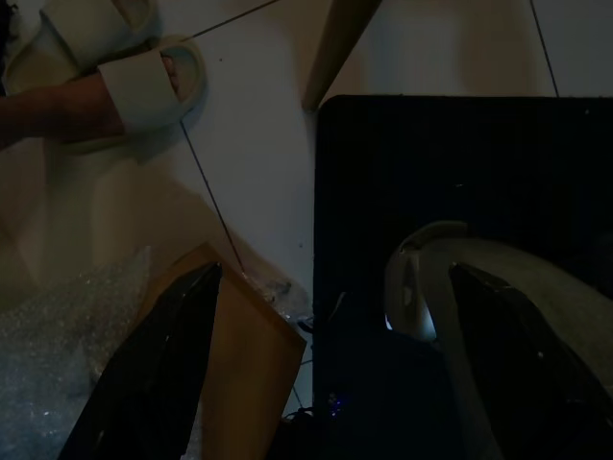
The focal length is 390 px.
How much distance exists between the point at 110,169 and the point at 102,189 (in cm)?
3.7

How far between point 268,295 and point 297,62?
38.0 centimetres

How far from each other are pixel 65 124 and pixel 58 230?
7.95 inches

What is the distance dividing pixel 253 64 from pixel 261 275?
1.153 ft

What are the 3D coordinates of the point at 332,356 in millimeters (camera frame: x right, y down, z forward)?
(46, 221, 688)

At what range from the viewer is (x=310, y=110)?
64.5 centimetres

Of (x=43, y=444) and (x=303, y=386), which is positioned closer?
(x=43, y=444)

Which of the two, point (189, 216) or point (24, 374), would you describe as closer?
point (24, 374)

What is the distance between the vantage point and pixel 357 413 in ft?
2.313

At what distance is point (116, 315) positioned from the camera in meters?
0.372

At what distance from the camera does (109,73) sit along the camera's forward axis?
540mm

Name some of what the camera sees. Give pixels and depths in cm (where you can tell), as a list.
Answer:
- white slipper [144, 82]: 55.6 cm
- black mat [431, 163]

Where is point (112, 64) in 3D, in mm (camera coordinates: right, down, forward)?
(-271, -231, 547)

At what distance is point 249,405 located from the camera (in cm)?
48.0

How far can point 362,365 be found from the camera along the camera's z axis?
690 mm

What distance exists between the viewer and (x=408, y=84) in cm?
64.6

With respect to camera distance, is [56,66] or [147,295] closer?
[147,295]

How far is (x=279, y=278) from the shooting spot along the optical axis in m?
0.675
